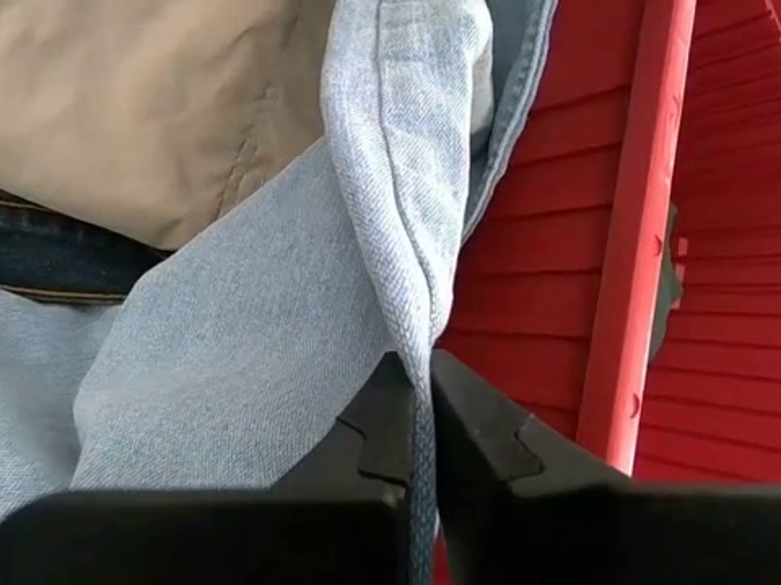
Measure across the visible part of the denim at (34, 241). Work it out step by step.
Physical size ≈ 3.7 cm
Opposite edges: (15, 293), (47, 210)
Size in pixels = √((47 - 15)² + (293 - 210)²) = 89 px
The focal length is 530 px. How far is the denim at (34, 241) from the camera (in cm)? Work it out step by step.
Depth = focal length × physical size / size in pixels = 530 × 3.7 / 89 = 22.0 cm
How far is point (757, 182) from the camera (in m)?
0.53
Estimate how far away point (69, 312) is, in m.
0.22
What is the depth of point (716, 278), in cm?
55.8
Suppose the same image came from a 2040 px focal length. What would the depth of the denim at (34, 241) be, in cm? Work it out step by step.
Depth = focal length × physical size / size in pixels = 2040 × 3.7 / 89 = 84.8 cm
